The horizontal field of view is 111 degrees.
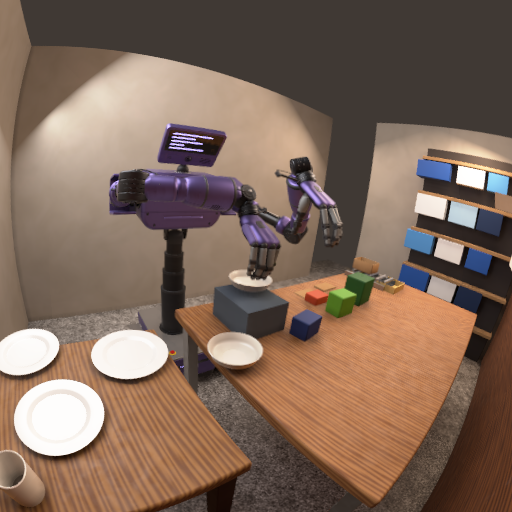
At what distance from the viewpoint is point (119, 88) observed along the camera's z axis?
1.730m

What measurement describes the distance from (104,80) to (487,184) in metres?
3.643

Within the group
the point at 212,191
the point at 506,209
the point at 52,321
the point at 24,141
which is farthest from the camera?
the point at 52,321

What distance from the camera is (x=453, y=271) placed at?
220.1 cm

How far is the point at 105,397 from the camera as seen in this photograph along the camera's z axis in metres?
0.555

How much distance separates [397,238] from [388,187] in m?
0.626

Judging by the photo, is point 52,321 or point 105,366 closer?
point 105,366

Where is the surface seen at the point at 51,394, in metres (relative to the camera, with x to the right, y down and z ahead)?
(-0.551, 0.373, 0.488)

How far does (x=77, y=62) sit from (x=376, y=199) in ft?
11.468

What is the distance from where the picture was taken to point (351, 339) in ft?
3.664

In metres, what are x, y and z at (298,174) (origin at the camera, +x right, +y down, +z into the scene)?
(0.193, -0.369, 1.145)

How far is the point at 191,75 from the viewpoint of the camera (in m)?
2.067

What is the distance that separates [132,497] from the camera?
318 millimetres

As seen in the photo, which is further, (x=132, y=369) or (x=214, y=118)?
(x=214, y=118)

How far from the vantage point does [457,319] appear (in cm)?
137.1

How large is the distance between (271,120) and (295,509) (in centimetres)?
340.3

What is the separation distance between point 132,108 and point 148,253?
1371mm

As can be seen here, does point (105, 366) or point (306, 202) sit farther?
point (306, 202)

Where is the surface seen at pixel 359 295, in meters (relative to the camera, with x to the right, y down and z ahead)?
(0.607, 0.231, 1.451)

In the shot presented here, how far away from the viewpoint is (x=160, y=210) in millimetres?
1357

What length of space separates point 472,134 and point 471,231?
105.2 cm

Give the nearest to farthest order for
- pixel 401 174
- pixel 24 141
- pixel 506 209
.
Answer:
pixel 506 209
pixel 24 141
pixel 401 174

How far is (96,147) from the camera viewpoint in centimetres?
180.3
